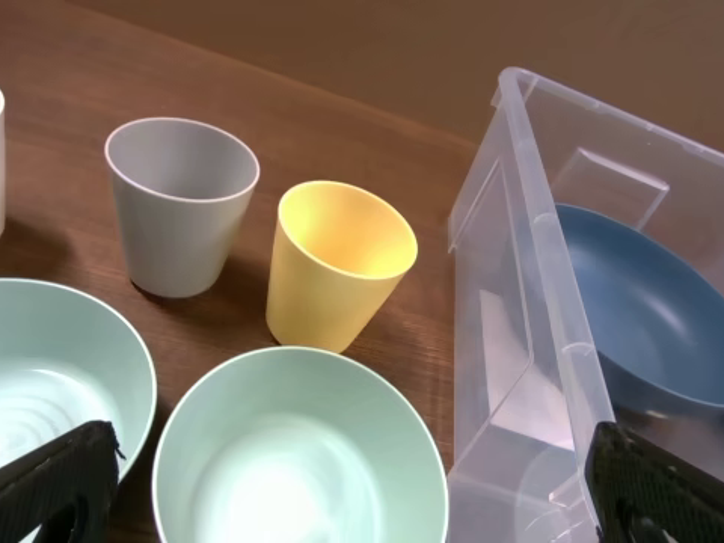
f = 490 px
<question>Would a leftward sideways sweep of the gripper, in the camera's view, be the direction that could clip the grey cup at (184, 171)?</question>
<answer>yes</answer>
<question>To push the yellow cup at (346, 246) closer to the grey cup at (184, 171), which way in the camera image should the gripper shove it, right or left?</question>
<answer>left</answer>
